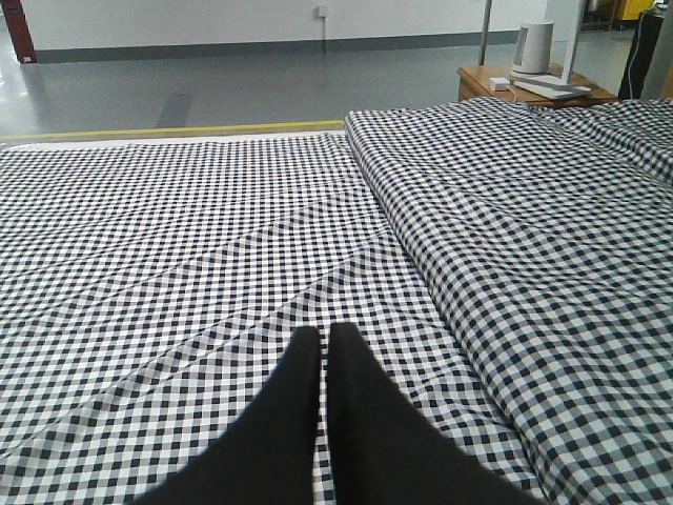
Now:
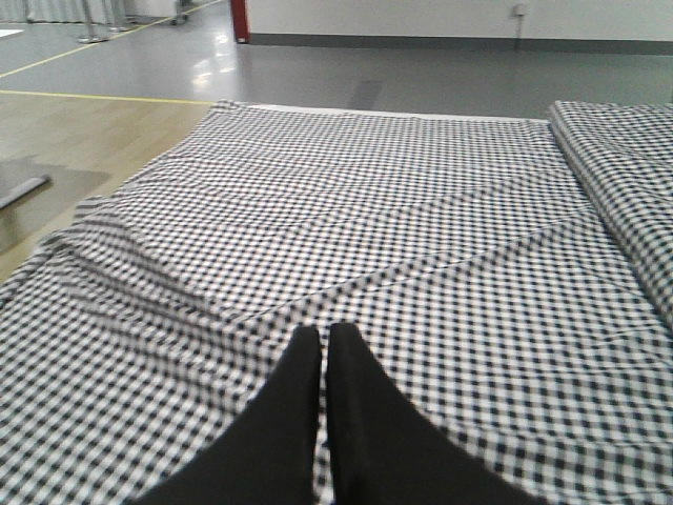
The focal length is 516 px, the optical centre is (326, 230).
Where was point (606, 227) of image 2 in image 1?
[404, 249]
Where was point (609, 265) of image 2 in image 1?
[410, 295]
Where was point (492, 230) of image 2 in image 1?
[292, 273]
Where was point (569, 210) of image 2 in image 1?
[369, 234]
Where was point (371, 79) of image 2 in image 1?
[182, 92]
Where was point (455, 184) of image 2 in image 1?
[253, 220]
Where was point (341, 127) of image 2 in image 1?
[123, 164]
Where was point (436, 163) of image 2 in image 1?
[233, 196]
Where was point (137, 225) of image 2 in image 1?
out of view
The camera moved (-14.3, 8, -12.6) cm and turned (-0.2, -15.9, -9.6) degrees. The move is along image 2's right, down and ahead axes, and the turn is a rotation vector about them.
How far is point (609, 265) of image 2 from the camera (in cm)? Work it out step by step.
Same point in image 1: (410, 295)
Lens distortion: small
With the camera's turn undone = (410, 295) rotated by (0.2, 15.9, 9.6) degrees = (554, 326)
Parallax in y = 326 − 265 = 61 px
Pixels from centre = 326 − 230 = 96 px
Depth = (focal length × move down − pixels from centre × move ahead) / parallax = (516 × 8 − 96 × (-12.6)) / 61 = (4128 − (-1209.6)) / 61 = 5337.6 / 61 = 87.5 cm
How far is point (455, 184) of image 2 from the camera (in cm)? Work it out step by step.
Same point in image 1: (253, 220)
Lens distortion: small
With the camera's turn undone = (253, 220) rotated by (0.2, 15.9, 9.6) degrees = (399, 218)
Parallax in x = 399 − 455 = -56 px
Pixels from centre = 399 − 326 = 73 px
Depth = (focal length × move right − pixels from centre × move ahead) / parallax = (516 × (-14.3) − 73 × (-12.6)) / (-56) = (-7378.8 − (-919.8)) / (-56) = -6459 / (-56) = 115.3 cm
